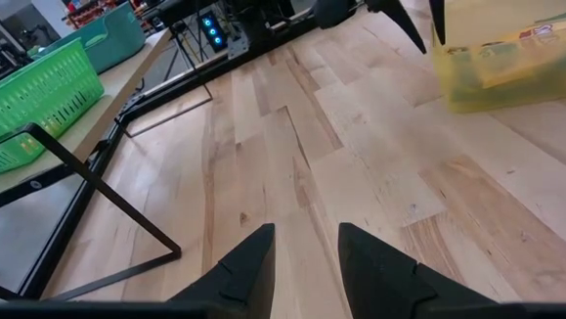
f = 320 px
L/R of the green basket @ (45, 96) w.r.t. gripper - Left.
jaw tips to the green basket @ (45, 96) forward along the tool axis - 0.19m.
